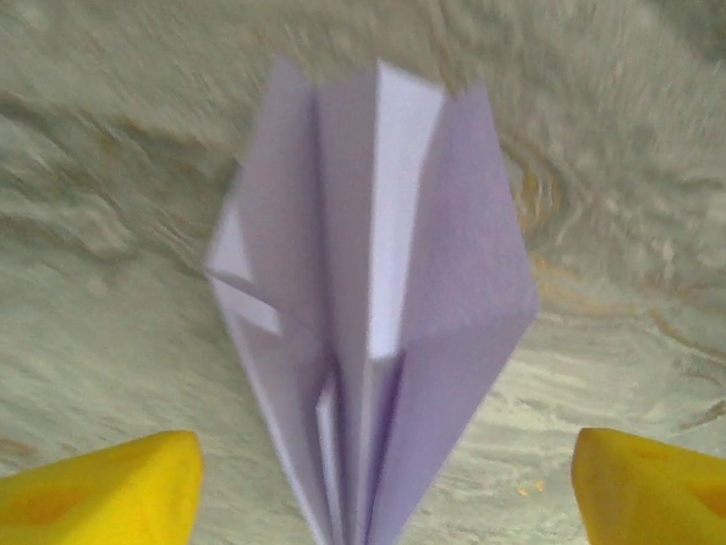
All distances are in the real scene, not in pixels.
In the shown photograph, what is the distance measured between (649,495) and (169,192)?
0.611 feet

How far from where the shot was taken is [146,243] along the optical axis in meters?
0.192

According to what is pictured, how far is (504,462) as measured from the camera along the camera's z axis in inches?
7.50

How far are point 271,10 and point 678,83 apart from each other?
0.600 feet

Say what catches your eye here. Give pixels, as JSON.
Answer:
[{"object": "paper plane", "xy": [373, 302]}]

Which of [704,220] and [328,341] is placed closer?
[328,341]

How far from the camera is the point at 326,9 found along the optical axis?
206mm

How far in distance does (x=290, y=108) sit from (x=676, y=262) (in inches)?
6.92

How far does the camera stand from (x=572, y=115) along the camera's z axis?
0.677ft

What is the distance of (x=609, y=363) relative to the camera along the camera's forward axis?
19.6 cm

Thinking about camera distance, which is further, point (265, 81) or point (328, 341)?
point (265, 81)

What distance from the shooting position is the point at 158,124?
0.197 m

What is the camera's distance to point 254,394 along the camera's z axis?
0.619 ft

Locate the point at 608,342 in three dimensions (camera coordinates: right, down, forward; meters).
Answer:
(0.103, 0.030, 0.197)

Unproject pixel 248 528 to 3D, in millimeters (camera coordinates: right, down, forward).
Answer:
(-44, 99, 184)

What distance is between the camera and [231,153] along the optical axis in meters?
0.198

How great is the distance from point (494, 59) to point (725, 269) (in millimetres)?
137
